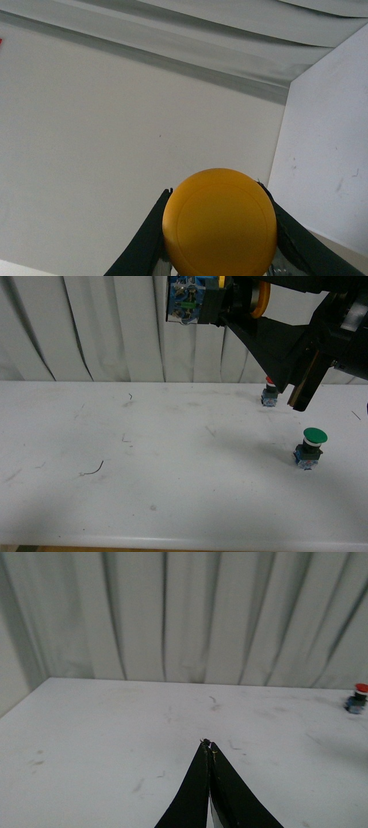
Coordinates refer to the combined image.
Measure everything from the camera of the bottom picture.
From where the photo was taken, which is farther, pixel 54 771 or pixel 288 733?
pixel 288 733

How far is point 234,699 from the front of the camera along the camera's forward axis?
642 mm

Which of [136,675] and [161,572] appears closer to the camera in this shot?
[161,572]

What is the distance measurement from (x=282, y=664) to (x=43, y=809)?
24.80 inches

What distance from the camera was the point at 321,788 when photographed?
40.2 cm

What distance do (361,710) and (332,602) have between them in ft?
0.96

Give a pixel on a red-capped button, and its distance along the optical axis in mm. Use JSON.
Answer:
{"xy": [357, 697], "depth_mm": 584}

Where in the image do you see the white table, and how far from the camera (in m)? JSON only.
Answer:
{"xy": [103, 741], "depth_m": 0.482}

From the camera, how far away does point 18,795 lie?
0.37 m

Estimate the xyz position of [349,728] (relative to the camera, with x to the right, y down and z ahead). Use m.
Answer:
(0.401, 0.086, 0.549)

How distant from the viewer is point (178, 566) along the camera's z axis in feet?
1.65

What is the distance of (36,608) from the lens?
0.58 meters

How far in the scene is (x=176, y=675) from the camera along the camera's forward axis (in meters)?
0.69

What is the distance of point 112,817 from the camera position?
1.127 feet

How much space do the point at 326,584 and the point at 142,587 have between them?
42.0 centimetres

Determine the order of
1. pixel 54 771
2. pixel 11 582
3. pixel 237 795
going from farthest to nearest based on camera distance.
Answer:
pixel 11 582
pixel 54 771
pixel 237 795

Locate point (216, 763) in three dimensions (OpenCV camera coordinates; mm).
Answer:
(12, 25, 83)

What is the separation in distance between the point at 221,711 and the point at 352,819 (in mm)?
325

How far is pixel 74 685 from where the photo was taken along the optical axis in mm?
676
